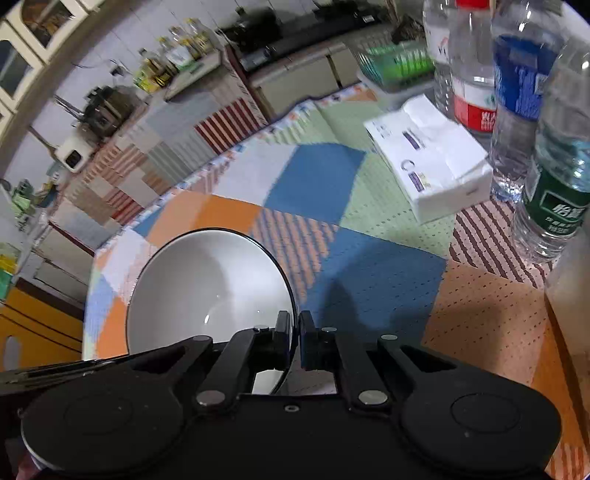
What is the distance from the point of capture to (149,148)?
1.056 metres

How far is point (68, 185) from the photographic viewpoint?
116.9 cm

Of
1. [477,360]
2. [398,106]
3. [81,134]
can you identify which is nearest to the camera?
[477,360]

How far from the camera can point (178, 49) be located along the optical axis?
981 millimetres

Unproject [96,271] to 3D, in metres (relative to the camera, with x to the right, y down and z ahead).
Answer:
(-0.459, 0.034, 0.531)

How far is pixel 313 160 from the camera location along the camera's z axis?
36.6 cm

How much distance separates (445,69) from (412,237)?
19.3 cm

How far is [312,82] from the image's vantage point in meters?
1.009

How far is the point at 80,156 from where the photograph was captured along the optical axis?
1075mm

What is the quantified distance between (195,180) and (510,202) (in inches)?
19.54

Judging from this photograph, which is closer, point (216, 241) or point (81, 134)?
point (216, 241)

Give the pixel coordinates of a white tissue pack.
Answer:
[431, 162]

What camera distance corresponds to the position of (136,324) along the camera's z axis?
15.5 centimetres

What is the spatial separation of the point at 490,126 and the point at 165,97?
1.124m

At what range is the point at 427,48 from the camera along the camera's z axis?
0.760ft

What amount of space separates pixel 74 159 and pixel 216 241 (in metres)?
1.537

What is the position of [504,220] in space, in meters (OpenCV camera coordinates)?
(0.215, -0.037, 0.214)

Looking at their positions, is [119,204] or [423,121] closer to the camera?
[423,121]
